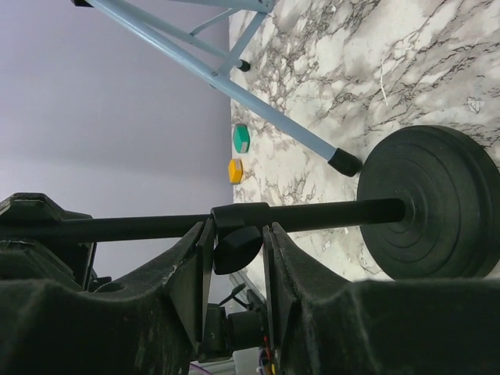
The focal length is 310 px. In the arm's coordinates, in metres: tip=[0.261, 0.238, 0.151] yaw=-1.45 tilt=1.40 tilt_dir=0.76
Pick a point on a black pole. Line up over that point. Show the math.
Black pole: pixel (299, 218)
Going straight down, the gripper lands at: (242, 229)
Offset right in the image ≈ -0.016 m, after correcting for the viewing angle (in raw pixels, the point is right of the landing spot)
Offset up in the image ≈ 0.004 m
Image right, in the arm's axes = (cos(yaw), sin(yaw)) = (cos(-1.45), sin(-1.45)) = (0.121, -0.993)
Image up, in the arm's axes = (-sin(yaw), cos(yaw)) = (0.993, 0.121)
Move = offset right × image right + offset up × image up = -0.016 × (0.121, -0.993) + 0.004 × (0.993, 0.121) = (0.002, 0.016) m
Target = tip + move = (0.261, 0.238) + (0.002, 0.016) = (0.263, 0.254) m
Distance to move = √(0.002² + 0.016²) = 0.016 m
Lined up to begin with (within 0.02 m)? 0.016 < 0.02, so yes
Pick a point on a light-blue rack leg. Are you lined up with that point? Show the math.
Light-blue rack leg: pixel (143, 23)
Going straight down, the gripper lands at: (242, 229)
Offset right in the image ≈ -0.148 m
Offset up in the image ≈ 0.183 m
Image right, in the arm's axes = (cos(yaw), sin(yaw)) = (cos(-1.45), sin(-1.45)) = (0.121, -0.993)
Image up, in the arm's axes = (-sin(yaw), cos(yaw)) = (0.993, 0.121)
Move = offset right × image right + offset up × image up = -0.148 × (0.121, -0.993) + 0.183 × (0.993, 0.121) = (0.164, 0.169) m
Target = tip + move = (0.261, 0.238) + (0.164, 0.169) = (0.425, 0.407) m
Distance to move = √(0.164² + 0.169²) = 0.235 m
Lined up (within 0.02 m)? 0.235 ≥ 0.02, so no
